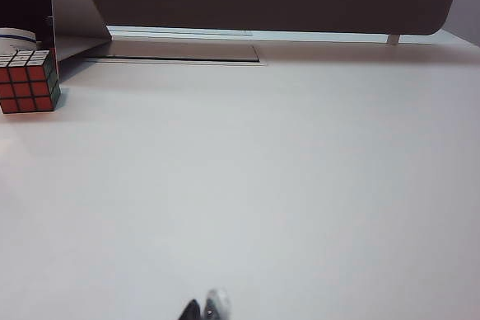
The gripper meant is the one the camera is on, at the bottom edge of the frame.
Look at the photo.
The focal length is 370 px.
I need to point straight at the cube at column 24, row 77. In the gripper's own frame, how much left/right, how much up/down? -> left 246 mm / down 65 mm
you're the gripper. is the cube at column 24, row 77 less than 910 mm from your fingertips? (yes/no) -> yes
